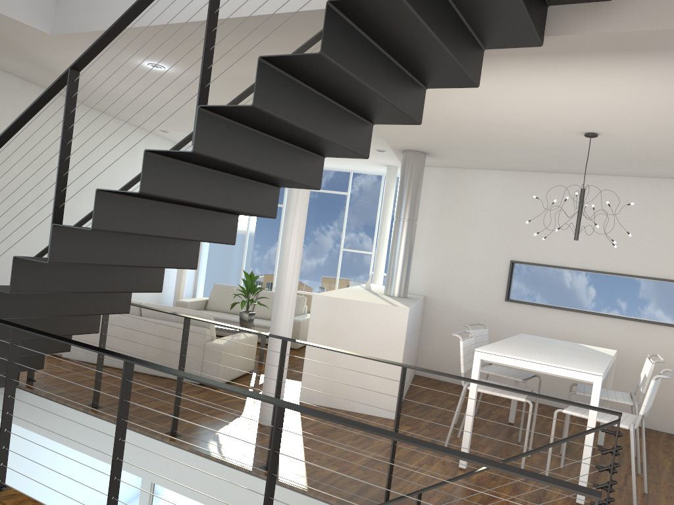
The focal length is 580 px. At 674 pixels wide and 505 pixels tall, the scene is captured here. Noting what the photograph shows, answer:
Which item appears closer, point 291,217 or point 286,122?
point 286,122

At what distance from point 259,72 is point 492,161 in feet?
12.5

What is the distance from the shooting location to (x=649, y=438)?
4.79m

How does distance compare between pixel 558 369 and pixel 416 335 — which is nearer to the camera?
pixel 558 369

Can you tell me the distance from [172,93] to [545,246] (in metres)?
3.74

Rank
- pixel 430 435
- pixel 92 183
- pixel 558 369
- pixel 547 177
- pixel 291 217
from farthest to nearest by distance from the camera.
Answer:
1. pixel 92 183
2. pixel 547 177
3. pixel 430 435
4. pixel 291 217
5. pixel 558 369

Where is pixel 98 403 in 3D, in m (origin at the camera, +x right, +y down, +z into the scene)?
(-1.55, 0.88, 3.79)

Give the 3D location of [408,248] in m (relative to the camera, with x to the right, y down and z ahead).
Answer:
(0.66, -0.18, 5.39)

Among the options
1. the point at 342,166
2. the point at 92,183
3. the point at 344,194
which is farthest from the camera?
the point at 344,194

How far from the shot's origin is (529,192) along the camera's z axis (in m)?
5.68

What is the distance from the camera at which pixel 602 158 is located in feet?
15.2

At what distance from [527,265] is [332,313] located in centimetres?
233

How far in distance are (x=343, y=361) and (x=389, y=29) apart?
2875 millimetres

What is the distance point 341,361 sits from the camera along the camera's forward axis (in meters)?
4.45

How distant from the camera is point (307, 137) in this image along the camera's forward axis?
243cm

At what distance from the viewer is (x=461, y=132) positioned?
14.4 feet

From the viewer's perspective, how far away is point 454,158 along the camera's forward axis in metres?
5.47

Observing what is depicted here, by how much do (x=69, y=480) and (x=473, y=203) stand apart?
5.59m

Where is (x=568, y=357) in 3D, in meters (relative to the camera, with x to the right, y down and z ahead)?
(1.44, 0.56, 3.63)

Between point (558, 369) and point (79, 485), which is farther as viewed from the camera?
point (79, 485)

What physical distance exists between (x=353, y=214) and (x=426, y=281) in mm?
3040

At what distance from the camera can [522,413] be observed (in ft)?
13.8

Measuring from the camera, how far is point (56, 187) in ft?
8.11
